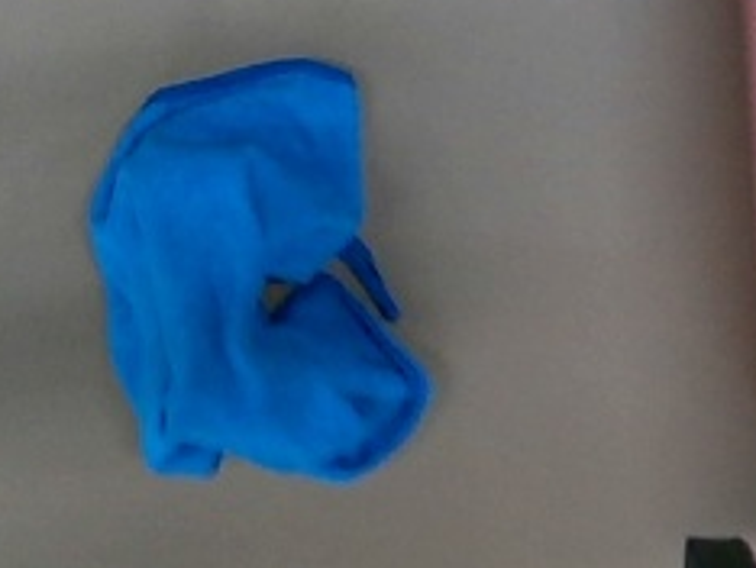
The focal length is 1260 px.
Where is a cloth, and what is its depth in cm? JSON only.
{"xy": [250, 356], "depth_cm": 45.0}
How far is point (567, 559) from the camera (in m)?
0.514
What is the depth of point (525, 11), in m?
0.474
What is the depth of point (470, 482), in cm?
51.0
